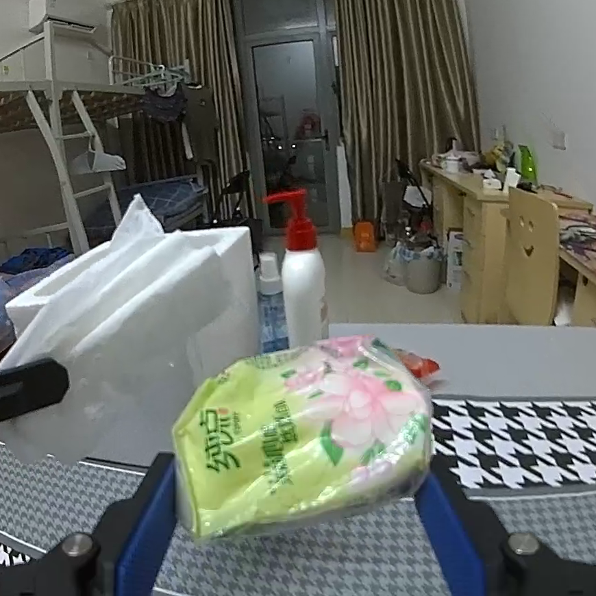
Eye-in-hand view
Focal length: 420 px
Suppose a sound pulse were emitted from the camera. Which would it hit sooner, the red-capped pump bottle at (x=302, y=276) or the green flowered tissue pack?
the green flowered tissue pack
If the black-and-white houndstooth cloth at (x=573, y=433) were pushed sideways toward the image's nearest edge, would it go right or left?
right
